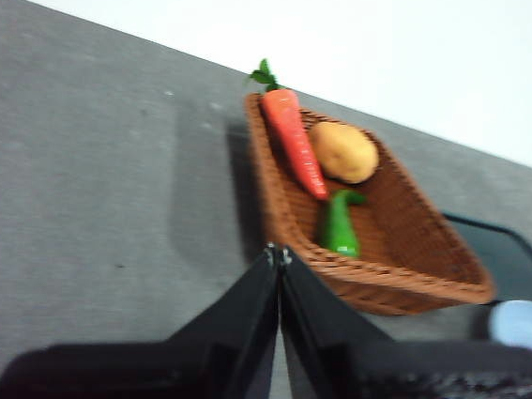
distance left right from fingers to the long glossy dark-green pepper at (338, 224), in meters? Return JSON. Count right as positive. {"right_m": 0.051}
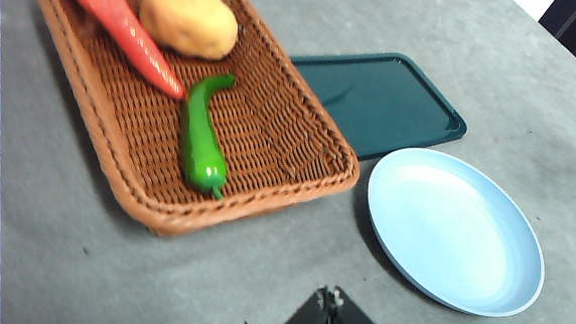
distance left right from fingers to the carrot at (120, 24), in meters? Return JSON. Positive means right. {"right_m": -0.178}
